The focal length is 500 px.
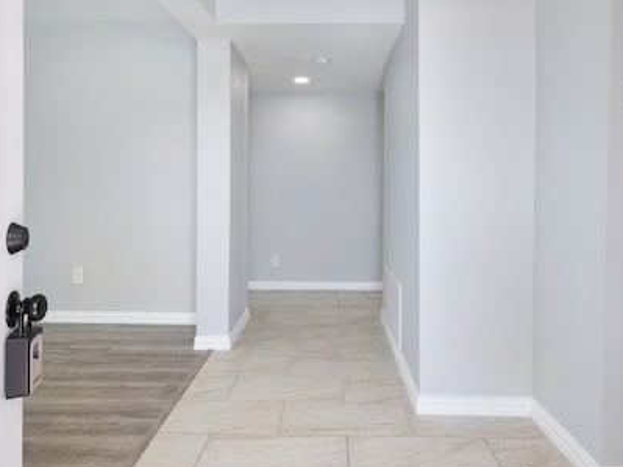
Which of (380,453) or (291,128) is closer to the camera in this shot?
(380,453)

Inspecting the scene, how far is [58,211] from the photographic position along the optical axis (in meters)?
4.18

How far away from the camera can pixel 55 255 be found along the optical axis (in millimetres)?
4216

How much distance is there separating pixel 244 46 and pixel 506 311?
8.26ft

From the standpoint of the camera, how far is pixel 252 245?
222 inches

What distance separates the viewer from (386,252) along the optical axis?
4181 mm

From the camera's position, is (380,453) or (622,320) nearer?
(622,320)

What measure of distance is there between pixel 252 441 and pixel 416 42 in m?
2.08

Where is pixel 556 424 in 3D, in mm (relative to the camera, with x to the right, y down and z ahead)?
(1099, 847, 2285)

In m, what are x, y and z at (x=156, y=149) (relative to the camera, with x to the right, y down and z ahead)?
(-1.28, -0.70, 4.11)

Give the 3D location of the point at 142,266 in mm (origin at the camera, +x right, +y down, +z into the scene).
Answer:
(-1402, 263, 4210)

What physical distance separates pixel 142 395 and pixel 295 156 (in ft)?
10.8

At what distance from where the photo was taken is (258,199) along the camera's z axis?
5.60 meters

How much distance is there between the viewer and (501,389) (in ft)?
8.36

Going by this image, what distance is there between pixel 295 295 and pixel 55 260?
2.32m

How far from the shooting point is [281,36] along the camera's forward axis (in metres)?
3.32

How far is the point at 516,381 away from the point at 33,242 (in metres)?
3.76

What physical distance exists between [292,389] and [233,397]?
339mm

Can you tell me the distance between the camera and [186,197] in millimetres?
4129

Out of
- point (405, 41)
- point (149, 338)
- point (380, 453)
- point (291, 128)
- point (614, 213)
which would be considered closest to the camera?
point (614, 213)

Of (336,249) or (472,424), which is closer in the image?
(472,424)

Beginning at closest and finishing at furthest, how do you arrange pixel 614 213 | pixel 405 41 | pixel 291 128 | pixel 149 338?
1. pixel 614 213
2. pixel 405 41
3. pixel 149 338
4. pixel 291 128

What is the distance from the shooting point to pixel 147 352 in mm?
3565
